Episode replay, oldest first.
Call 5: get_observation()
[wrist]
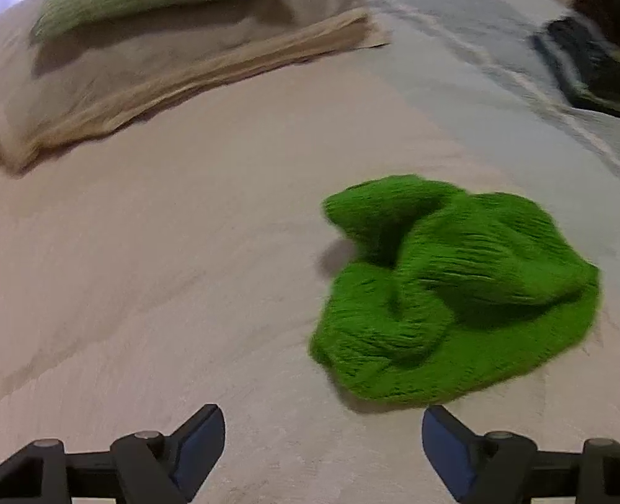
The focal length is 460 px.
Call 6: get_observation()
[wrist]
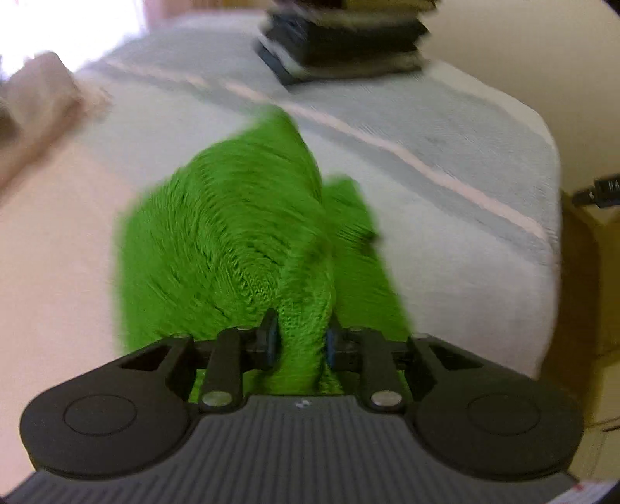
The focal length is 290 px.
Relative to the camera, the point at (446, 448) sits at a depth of 4.4 cm.
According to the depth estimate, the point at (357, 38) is 44.5 cm from the camera.
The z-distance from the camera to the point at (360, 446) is 4.9 cm.
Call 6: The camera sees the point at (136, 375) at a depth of 6.5 cm.
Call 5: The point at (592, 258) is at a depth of 57.2 cm.
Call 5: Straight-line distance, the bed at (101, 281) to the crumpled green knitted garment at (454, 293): 40.8 cm.
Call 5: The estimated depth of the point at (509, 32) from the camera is 96.9 cm.
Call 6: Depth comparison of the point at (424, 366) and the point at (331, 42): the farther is the point at (331, 42).
